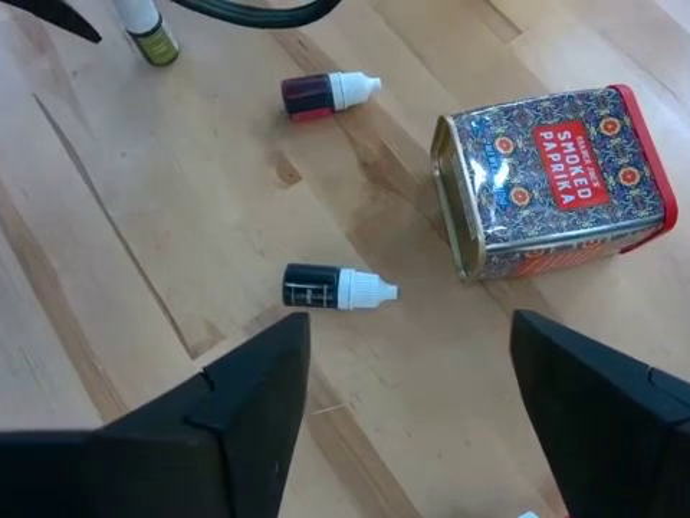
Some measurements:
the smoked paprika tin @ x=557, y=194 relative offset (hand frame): right 0.059 m, then up 0.016 m, then forward 0.082 m
